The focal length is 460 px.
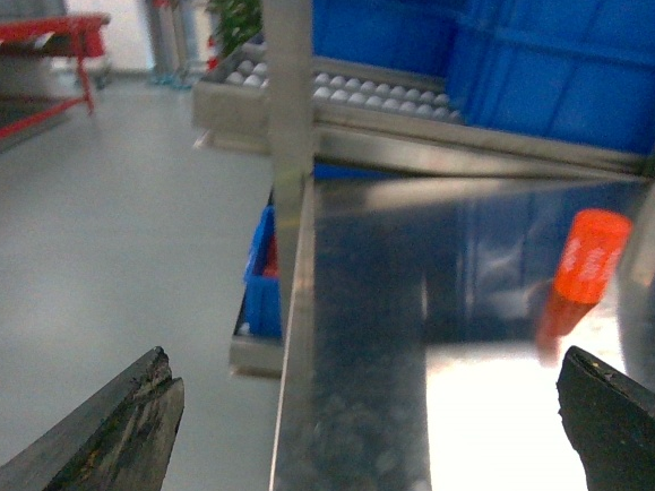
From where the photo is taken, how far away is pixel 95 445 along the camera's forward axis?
70 millimetres

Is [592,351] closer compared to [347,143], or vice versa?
[592,351]

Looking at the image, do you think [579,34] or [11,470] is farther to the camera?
[579,34]

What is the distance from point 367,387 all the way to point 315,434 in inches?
2.38

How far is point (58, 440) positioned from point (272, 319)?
0.960 metres

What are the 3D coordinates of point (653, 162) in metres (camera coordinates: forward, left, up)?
(0.747, -0.534, 0.137)

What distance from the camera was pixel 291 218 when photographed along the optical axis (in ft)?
2.539

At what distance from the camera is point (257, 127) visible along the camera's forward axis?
28.99 inches

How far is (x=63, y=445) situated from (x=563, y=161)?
0.839m

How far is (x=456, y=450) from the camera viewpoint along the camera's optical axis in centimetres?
31.0

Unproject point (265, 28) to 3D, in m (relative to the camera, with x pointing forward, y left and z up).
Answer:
(0.604, 0.082, 0.284)

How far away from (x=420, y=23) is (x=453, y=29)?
0.085 metres

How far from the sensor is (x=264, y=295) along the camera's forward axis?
984mm

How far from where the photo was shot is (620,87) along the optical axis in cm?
75.1

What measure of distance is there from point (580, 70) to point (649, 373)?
558 millimetres

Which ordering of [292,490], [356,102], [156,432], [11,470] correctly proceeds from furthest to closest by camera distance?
[356,102] → [292,490] → [156,432] → [11,470]

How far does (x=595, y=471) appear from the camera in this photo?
89 mm

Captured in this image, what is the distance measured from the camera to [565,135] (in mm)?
799

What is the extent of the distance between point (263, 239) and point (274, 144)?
1.440ft

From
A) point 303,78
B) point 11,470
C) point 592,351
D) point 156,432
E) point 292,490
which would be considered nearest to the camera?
point 11,470

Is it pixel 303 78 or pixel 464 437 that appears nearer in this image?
pixel 464 437

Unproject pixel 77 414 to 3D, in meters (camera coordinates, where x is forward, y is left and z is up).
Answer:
(0.077, 0.043, -0.029)

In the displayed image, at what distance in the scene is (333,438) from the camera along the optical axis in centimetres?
31.7
